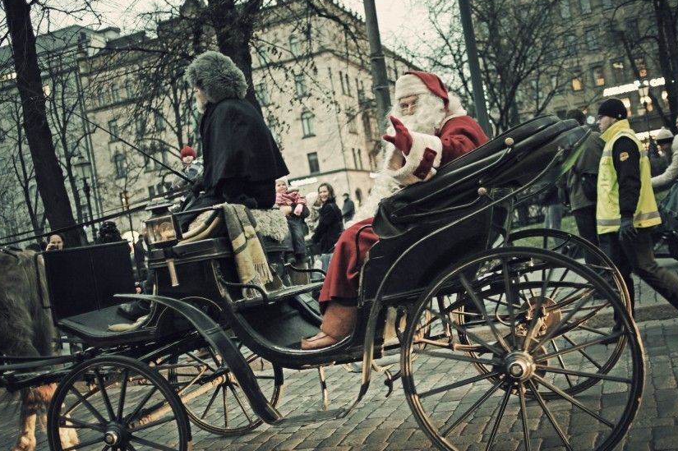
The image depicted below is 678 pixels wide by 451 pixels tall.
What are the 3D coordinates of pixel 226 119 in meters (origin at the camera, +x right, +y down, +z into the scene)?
(-0.68, -0.64, 5.23)

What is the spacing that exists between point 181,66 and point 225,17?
6.28 ft

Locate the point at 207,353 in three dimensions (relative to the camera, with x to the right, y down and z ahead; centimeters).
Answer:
(-105, 102, 689)

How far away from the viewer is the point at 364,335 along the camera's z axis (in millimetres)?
4312

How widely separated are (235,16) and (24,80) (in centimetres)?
311

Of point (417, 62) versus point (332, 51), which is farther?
point (417, 62)

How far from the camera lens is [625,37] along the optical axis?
104 feet

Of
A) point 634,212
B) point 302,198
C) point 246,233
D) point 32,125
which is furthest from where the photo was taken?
point 302,198

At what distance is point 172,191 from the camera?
570 centimetres

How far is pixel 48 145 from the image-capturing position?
12.1 m

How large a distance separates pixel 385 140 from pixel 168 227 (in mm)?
1366

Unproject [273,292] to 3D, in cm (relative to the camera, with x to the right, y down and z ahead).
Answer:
(-38, 39, 504)

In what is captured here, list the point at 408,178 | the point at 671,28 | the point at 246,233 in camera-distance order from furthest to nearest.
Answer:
1. the point at 671,28
2. the point at 246,233
3. the point at 408,178

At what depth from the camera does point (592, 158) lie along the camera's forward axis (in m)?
9.17

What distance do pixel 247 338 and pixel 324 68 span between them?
57108 millimetres

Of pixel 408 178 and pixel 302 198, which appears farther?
pixel 302 198

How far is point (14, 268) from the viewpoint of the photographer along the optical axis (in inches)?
255

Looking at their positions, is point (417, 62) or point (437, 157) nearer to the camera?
point (437, 157)

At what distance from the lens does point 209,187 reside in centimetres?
539

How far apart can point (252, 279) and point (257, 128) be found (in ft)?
3.24

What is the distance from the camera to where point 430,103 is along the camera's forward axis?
468 centimetres

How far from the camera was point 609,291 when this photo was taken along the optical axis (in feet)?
12.2

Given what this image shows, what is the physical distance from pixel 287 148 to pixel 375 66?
55.9m
